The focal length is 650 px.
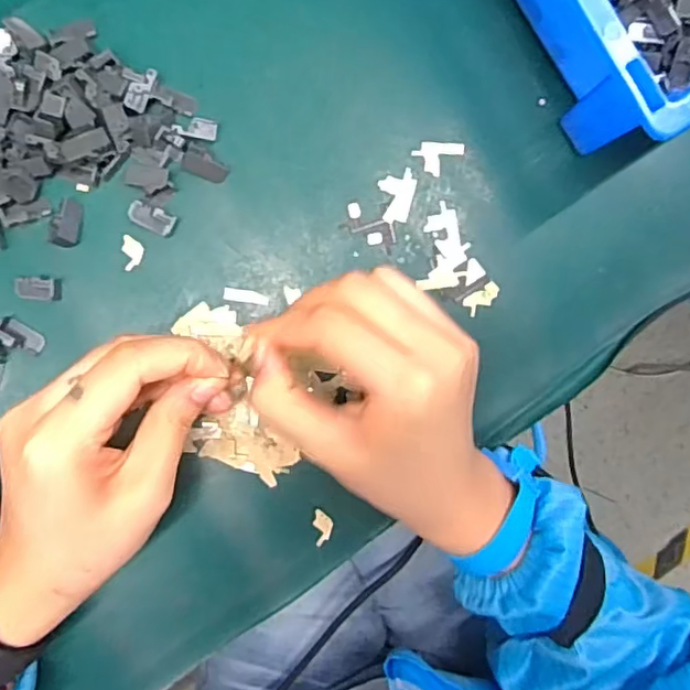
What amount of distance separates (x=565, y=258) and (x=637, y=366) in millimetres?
831

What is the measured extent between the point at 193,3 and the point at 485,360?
0.763ft

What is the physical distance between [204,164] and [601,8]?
0.626ft

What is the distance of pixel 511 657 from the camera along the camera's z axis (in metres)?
0.363

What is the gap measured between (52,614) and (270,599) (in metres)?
0.105

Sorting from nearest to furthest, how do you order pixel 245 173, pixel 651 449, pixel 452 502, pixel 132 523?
pixel 132 523 → pixel 452 502 → pixel 245 173 → pixel 651 449

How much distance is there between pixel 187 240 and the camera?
0.325m

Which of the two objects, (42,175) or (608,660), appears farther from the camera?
(608,660)

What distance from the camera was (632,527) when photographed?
1.047m

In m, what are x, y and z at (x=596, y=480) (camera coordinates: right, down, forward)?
(0.414, 0.222, 1.074)

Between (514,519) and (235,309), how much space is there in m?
0.177

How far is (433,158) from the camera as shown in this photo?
33.7 centimetres

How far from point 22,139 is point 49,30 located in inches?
2.14

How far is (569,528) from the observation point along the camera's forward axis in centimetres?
31.4

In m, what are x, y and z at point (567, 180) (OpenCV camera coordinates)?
(0.119, -0.088, 0.350)

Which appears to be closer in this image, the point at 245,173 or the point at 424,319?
the point at 424,319

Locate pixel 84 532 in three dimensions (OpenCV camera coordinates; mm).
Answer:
(-102, 73, 255)

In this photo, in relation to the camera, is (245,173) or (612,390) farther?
(612,390)

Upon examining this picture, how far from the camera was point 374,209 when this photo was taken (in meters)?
0.337

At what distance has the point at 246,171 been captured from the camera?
0.328 metres

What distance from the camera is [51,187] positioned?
31.4cm

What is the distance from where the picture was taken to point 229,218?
32.7 centimetres

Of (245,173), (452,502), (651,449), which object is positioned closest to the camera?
(452,502)
